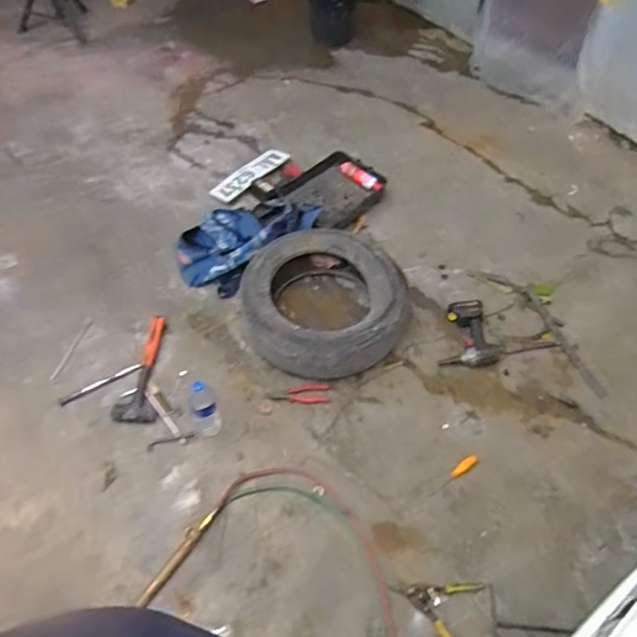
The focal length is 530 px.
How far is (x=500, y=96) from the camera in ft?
8.483

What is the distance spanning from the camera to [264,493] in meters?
1.441

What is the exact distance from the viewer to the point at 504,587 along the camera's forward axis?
1299 mm

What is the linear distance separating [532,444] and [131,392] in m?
1.180

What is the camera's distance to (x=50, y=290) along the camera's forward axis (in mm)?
1768

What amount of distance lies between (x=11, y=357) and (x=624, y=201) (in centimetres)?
232.5

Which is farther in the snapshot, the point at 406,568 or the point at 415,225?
the point at 415,225

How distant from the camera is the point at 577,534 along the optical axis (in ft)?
4.536

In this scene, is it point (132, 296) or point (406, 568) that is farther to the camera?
point (132, 296)

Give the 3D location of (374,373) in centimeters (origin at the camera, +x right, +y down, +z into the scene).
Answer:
(17.5, 16.9, 164.2)

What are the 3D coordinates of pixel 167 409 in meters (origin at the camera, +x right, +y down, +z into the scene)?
(-0.441, 0.267, 1.562)

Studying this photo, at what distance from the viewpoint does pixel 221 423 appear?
1.536 m

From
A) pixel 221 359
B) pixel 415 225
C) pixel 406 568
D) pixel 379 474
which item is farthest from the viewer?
pixel 415 225

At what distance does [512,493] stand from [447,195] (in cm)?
117.0

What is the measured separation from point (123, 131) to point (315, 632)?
1.925 meters

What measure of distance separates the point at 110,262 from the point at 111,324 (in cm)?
25.6

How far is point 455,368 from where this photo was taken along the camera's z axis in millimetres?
1653

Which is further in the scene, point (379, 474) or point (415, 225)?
point (415, 225)

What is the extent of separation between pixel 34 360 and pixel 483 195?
1.718 meters

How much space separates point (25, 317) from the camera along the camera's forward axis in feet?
5.673

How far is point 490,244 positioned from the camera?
6.403ft

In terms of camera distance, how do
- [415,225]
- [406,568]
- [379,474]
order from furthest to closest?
1. [415,225]
2. [379,474]
3. [406,568]

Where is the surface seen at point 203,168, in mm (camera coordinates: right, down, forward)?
(-463, -604, 2116)
